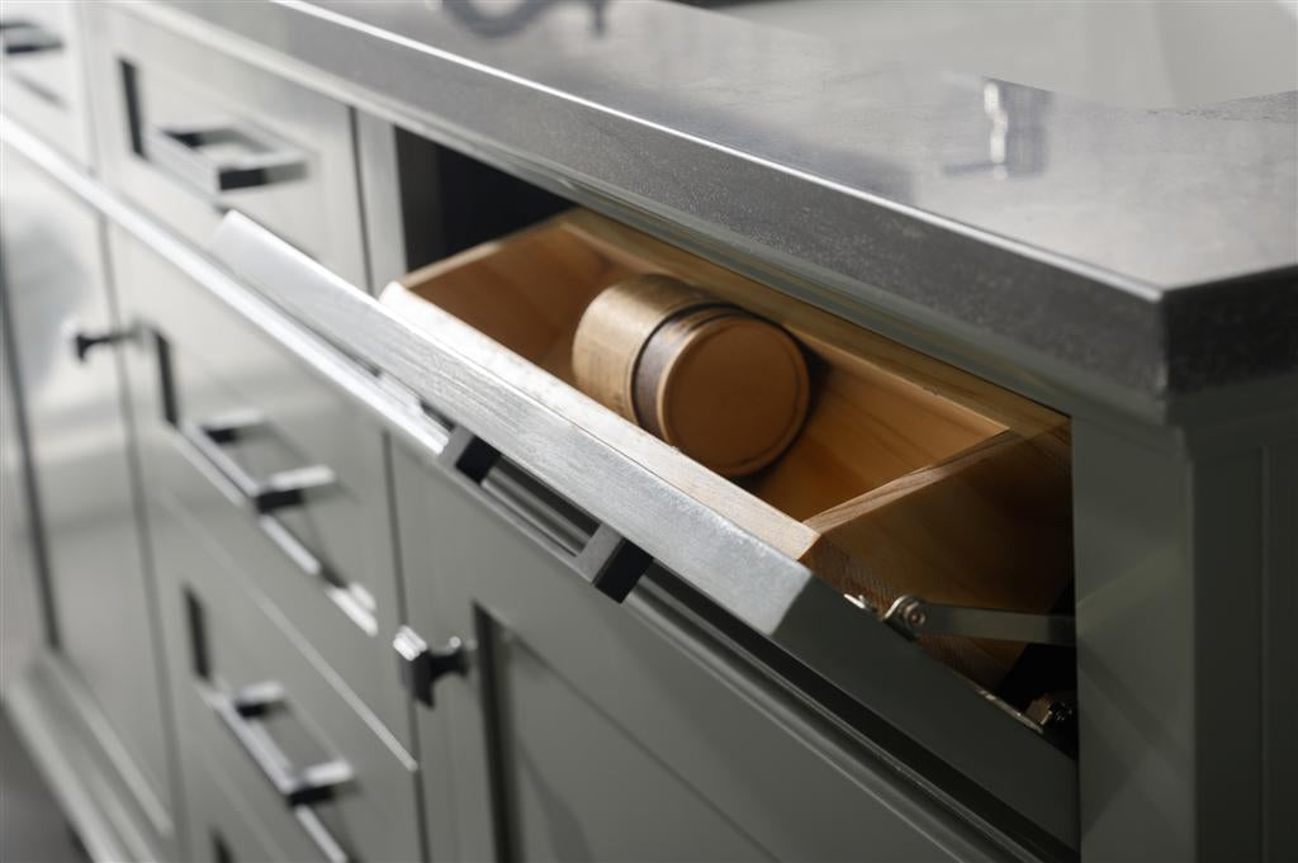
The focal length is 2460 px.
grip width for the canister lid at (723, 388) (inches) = 2.9
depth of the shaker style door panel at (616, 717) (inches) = 43.0
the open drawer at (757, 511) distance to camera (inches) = 34.2
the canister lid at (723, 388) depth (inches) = 40.8
